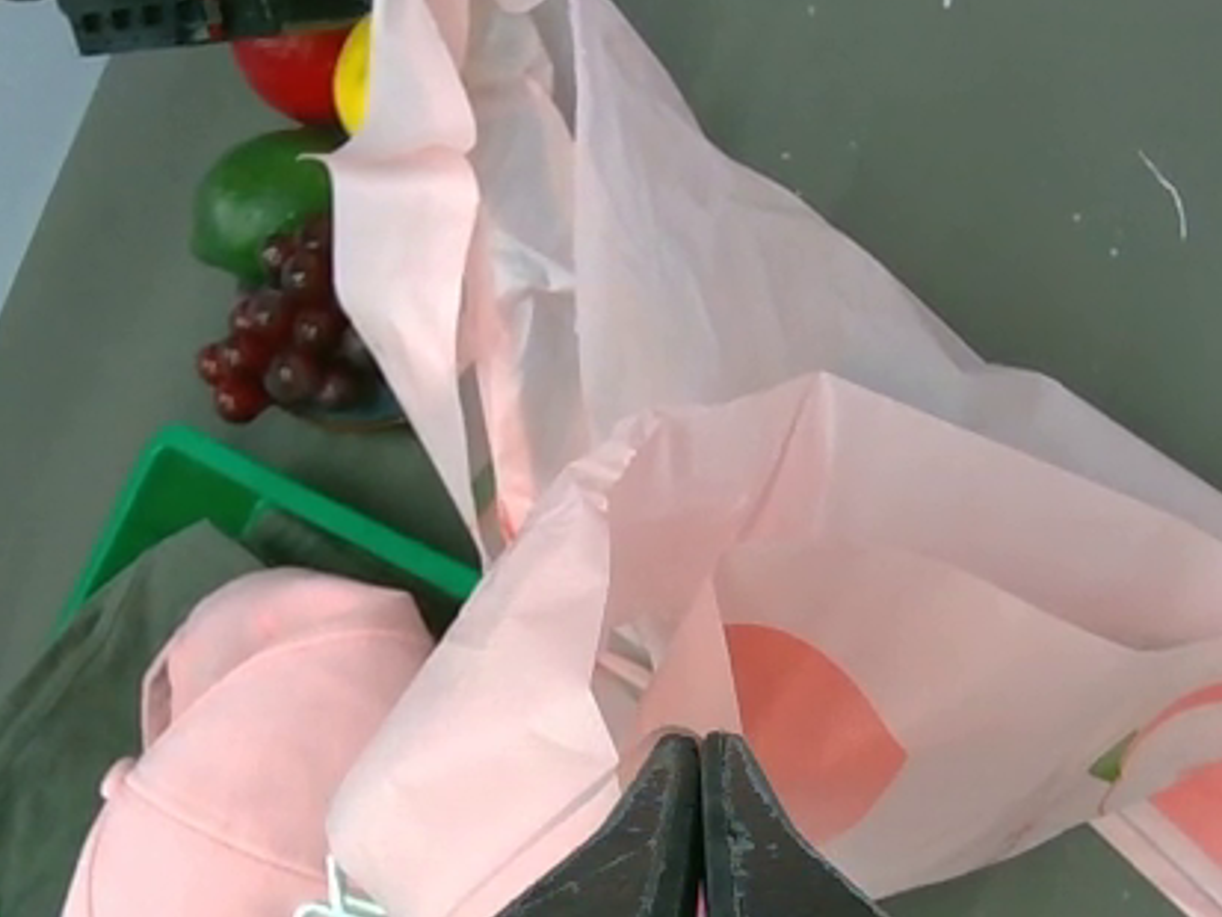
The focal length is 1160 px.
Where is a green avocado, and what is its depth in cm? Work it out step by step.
Pixel: (261, 190)
Edge pixels: (199, 258), (327, 131)
Size in the image = √((327 - 199)² + (258 - 131)²) = 180 px
True size ≈ 8.4 cm
Depth = focal length × true size / size in the image = 1160 × 8.4 / 180 = 54.1 cm
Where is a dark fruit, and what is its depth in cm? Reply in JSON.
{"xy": [241, 400], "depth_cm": 50.3}
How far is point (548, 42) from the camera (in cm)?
36.4
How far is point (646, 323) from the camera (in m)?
0.296
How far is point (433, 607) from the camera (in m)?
0.437
